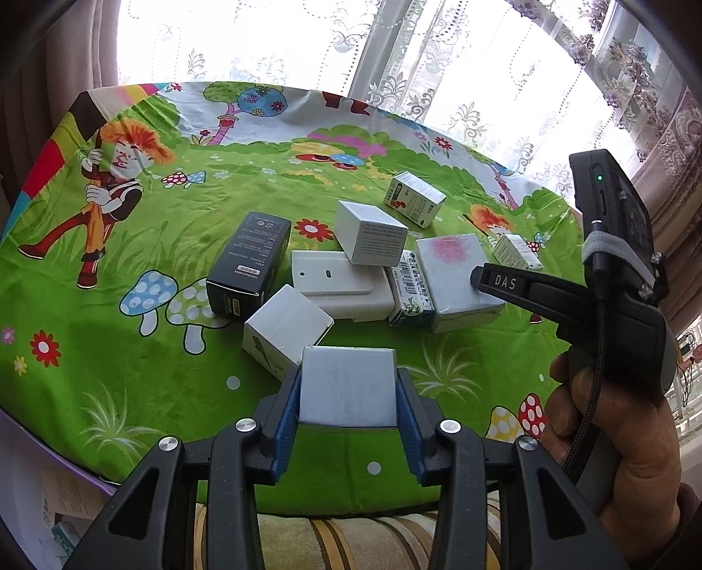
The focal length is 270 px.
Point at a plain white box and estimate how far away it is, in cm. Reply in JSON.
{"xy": [347, 388], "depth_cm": 10.3}
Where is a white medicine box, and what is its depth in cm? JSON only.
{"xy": [413, 197], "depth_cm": 30.8}
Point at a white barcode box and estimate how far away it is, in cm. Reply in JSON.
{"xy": [413, 309], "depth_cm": 21.4}
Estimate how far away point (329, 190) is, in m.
0.32
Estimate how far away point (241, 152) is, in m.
0.34
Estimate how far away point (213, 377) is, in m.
0.16
